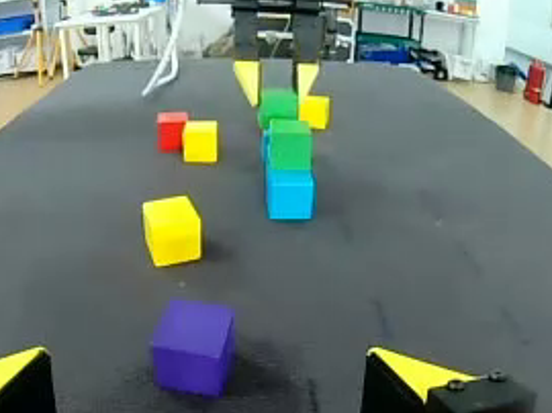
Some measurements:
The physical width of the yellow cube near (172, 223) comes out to 3.1 centimeters.
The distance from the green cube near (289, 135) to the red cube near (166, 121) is 15.7 centimeters.
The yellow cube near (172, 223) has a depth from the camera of 25.3 centimeters.
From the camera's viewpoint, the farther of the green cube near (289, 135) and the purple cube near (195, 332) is the green cube.
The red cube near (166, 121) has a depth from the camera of 41.5 centimeters.
